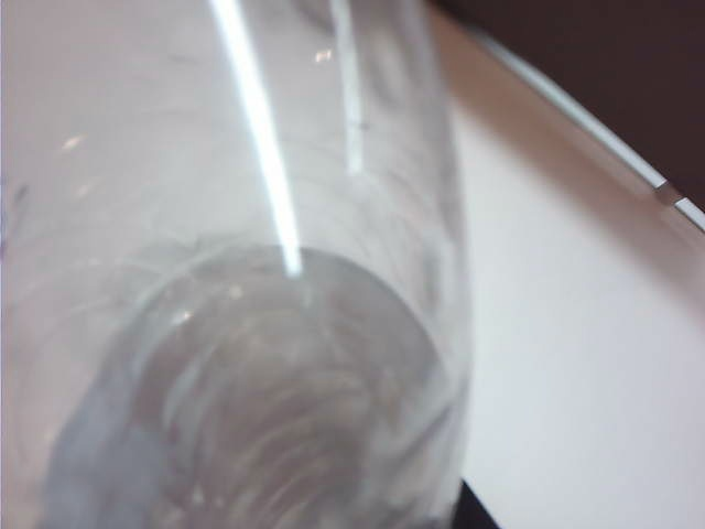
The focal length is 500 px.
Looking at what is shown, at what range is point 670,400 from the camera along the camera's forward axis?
0.42 m

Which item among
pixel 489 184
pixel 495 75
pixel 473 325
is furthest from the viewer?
pixel 495 75

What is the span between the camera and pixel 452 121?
0.48 meters

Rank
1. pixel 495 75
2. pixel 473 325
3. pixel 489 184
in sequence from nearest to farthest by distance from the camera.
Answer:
pixel 473 325
pixel 489 184
pixel 495 75

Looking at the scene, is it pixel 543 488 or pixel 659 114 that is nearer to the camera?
pixel 543 488

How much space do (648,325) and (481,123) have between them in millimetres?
241

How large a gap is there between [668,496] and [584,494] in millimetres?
79

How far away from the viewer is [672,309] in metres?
0.47

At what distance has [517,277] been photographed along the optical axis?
0.42 meters

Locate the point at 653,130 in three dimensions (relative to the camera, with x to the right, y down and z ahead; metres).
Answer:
(0.281, -0.126, 0.480)

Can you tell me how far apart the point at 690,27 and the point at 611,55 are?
6.6 centimetres

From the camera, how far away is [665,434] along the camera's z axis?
40.2cm

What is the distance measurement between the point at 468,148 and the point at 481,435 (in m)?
0.26

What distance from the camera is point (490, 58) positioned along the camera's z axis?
551 millimetres

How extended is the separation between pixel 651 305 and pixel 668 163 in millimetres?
145

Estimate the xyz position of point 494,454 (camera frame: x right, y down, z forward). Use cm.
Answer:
(9.3, 13.2, 34.6)

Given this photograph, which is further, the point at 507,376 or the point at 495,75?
the point at 495,75

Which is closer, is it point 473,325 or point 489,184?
point 473,325

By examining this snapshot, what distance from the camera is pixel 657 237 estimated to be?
0.51 m

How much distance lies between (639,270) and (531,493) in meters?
0.25

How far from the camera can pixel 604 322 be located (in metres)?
0.43

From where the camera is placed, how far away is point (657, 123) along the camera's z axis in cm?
47.4

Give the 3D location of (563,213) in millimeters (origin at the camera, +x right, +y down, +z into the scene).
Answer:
(194, -47, 476)
